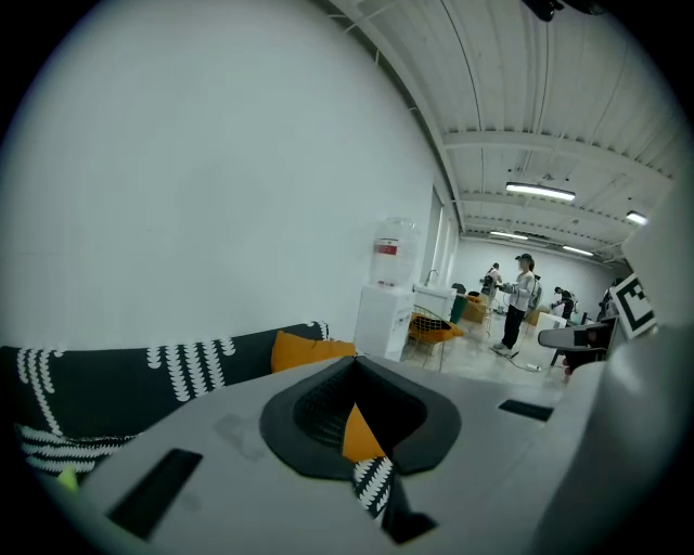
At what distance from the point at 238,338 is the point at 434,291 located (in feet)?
6.21

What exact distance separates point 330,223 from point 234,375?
764 millimetres

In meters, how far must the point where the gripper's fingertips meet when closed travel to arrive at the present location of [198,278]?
0.58

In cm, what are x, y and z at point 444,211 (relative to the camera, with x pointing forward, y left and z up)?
(318.4, -206.3, 148.4)

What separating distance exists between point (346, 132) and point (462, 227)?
513.0 cm

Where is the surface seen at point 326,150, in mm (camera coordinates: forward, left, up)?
(663, 112, 619)

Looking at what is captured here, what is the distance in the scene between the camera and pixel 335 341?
0.73 meters

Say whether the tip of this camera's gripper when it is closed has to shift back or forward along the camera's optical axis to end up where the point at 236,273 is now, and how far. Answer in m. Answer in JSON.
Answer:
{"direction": "forward", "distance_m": 0.398}

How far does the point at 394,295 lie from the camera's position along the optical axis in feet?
3.12

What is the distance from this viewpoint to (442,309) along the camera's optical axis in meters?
1.73

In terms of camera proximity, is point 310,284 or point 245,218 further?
point 310,284

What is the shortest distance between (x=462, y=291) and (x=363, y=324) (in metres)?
3.98

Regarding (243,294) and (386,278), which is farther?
(386,278)

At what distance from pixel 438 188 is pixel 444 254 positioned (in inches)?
64.11

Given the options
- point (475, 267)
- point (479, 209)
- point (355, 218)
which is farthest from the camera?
point (475, 267)

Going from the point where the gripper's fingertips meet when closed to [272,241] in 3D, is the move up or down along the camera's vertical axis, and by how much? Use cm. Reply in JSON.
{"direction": "up", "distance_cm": 19.9}

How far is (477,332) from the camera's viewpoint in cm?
262.9

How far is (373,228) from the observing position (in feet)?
3.50

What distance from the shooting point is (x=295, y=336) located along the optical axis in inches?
25.74

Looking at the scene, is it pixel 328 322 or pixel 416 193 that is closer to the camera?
pixel 328 322

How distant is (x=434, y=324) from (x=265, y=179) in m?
1.33

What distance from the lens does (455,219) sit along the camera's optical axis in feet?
12.81

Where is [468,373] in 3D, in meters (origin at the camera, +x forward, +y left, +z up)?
(1.411, -1.292, -1.032)

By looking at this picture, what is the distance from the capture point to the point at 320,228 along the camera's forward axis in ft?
2.44

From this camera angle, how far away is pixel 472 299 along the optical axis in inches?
132.92

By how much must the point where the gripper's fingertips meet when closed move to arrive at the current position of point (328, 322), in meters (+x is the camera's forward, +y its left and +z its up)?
(0.804, 0.136, -0.196)

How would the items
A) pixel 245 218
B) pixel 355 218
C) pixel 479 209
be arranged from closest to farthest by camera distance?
pixel 245 218 < pixel 355 218 < pixel 479 209
